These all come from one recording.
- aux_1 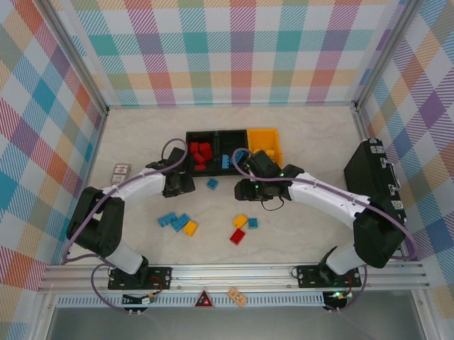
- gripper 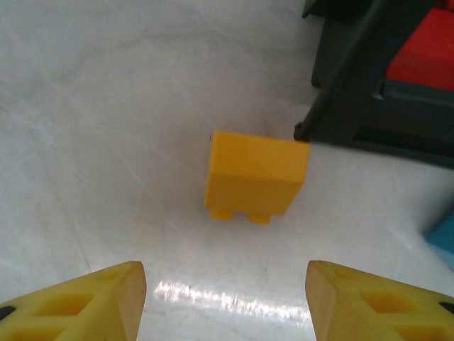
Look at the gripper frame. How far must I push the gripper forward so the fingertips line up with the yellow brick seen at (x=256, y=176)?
1.2 centimeters

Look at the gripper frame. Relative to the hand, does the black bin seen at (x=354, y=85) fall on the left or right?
right

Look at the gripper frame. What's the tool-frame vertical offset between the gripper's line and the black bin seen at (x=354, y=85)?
up 6.1 centimeters

